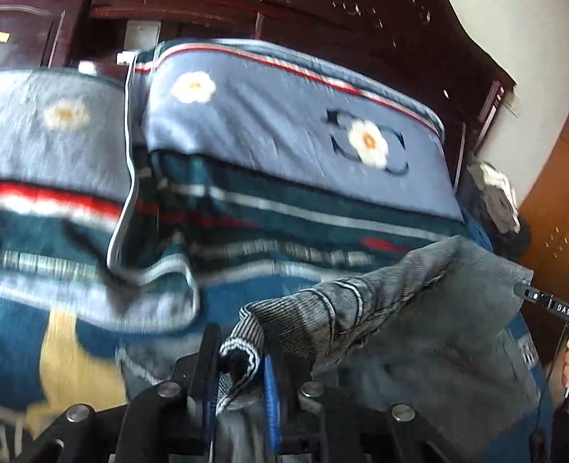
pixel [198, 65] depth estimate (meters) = 0.38
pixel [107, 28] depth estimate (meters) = 0.45
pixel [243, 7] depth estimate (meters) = 0.50
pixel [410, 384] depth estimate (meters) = 0.30
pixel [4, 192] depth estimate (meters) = 0.19
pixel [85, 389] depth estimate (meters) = 0.18
